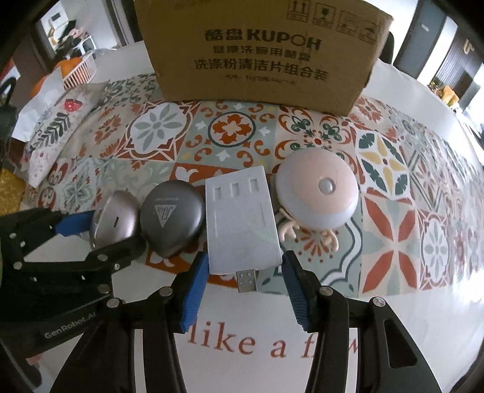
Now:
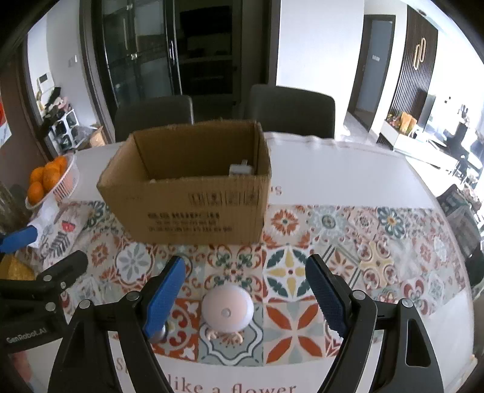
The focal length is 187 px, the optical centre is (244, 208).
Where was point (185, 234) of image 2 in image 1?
[253, 76]
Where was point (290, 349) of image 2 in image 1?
[390, 270]
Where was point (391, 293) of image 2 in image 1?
[462, 230]
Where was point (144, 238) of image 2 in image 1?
[182, 90]
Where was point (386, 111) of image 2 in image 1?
[429, 78]
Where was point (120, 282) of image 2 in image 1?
[130, 155]
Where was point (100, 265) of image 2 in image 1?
[105, 140]
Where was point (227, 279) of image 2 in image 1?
[313, 147]
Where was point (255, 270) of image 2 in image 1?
[346, 147]
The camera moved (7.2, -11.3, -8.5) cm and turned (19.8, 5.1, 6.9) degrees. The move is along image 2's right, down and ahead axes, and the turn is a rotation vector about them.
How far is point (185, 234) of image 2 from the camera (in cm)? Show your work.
In image 1: (253, 76)
Lens distortion: too large to triangulate
Estimated depth ≈ 27.7 cm
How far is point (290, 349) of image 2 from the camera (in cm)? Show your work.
In image 1: (390, 270)
Lens distortion: too large to triangulate
Estimated depth ≈ 20.2 cm
